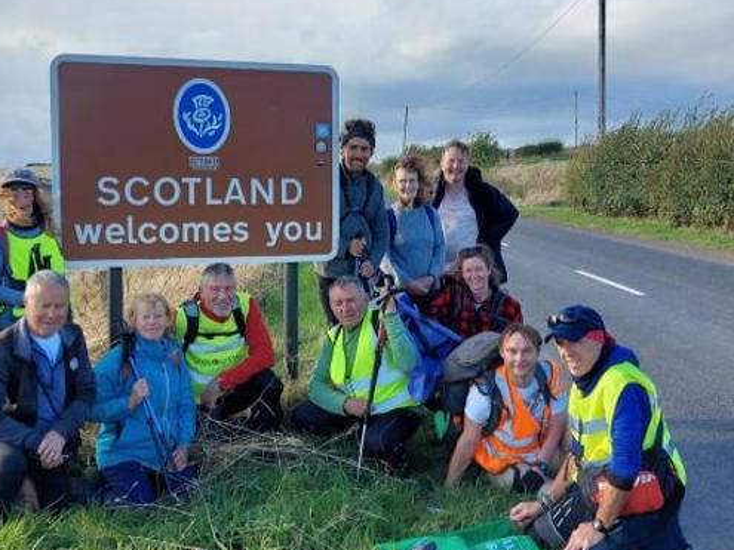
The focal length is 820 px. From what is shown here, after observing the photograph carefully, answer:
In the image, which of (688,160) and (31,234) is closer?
(31,234)

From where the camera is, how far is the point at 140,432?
165 inches

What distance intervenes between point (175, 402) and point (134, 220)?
4.24 ft

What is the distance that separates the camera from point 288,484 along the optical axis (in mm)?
4120

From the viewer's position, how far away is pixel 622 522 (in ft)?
10.7

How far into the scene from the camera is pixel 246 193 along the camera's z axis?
530 cm

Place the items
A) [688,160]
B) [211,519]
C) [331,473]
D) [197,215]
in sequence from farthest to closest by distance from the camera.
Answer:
[688,160] > [197,215] > [331,473] > [211,519]

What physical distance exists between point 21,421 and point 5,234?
119cm

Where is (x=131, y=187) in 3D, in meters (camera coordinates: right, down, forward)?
(-1.44, -0.53, 4.99)

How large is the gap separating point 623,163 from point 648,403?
23082mm

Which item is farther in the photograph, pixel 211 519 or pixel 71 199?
pixel 71 199

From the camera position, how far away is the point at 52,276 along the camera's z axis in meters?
3.85

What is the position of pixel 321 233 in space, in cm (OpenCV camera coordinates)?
(-31, -28, 551)

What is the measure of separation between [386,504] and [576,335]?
1.32 metres

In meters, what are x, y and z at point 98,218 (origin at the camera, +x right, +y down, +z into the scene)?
(-1.63, -0.34, 4.94)

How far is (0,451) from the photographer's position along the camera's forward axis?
12.1 ft

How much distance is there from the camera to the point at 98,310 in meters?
7.93

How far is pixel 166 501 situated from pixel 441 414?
1719 mm

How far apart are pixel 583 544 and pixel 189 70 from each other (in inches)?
139

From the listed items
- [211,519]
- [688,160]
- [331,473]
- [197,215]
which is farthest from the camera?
[688,160]

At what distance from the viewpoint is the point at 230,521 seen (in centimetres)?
367

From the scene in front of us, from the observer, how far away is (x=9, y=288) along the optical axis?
450 cm

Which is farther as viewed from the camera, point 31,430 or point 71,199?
point 71,199
